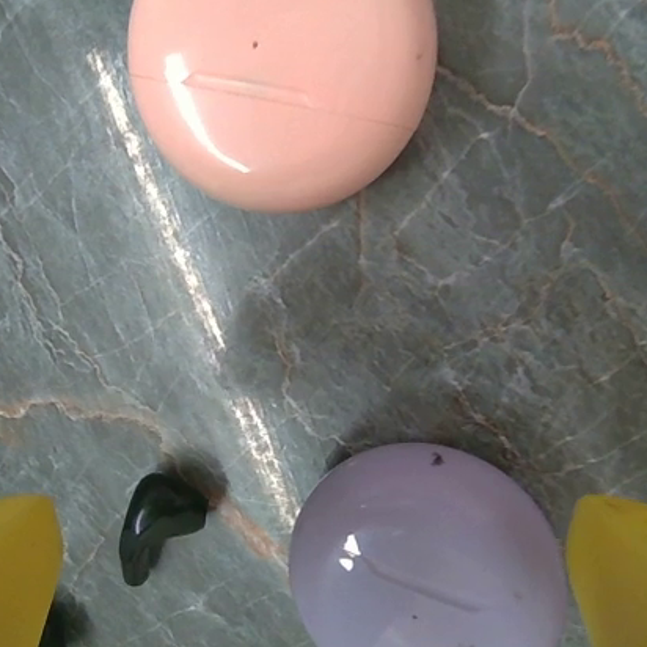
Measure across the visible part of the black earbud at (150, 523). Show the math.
Actual span ≈ 2.1 cm
Edge pixels: (119, 553), (191, 485)
Span in pixels = √((191 - 119)² + (553 - 485)²) = 99 px
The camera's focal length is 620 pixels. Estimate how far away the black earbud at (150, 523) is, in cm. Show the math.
Depth = focal length · actual span / span in pixels = 620 · 2.1 / 99 = 13.2 cm
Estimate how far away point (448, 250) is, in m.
0.109
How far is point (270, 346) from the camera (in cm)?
12.2
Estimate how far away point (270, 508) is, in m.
0.130
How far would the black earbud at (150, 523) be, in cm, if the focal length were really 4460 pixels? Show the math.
Depth = focal length · actual span / span in pixels = 4460 · 2.1 / 99 = 94.6 cm
